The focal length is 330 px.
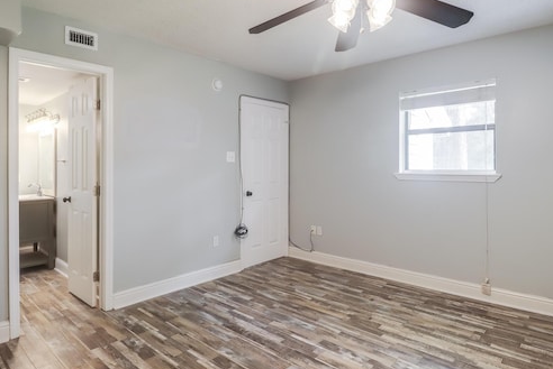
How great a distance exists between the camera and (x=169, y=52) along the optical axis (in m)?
3.33

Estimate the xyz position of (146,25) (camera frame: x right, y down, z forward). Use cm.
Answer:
(-112, -138, 280)

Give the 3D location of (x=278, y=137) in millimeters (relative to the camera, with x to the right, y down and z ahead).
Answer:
(19, -662, 4606)

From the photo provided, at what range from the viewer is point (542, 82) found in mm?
2914

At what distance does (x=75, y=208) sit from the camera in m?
3.26

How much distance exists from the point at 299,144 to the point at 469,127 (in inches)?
81.8

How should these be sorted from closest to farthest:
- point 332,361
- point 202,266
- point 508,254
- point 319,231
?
point 332,361, point 508,254, point 202,266, point 319,231

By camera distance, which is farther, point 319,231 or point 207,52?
point 319,231

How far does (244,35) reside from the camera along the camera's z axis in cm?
303

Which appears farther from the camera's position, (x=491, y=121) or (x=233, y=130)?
(x=233, y=130)

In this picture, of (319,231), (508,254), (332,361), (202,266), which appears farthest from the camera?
(319,231)

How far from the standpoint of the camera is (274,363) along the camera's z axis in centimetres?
218

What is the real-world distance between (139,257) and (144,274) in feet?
0.58

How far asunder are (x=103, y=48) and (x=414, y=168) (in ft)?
10.9

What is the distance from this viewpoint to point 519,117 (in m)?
3.03

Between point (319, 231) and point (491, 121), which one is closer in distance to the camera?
point (491, 121)

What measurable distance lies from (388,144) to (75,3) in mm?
3230

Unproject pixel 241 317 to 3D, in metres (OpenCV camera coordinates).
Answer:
(-0.30, 1.13, 2.84)

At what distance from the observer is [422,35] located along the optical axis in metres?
3.04

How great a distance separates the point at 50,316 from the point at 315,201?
3.11 metres

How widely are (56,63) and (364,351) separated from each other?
320 cm

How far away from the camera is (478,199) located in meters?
3.26

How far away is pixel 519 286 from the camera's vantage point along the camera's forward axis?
3.08m
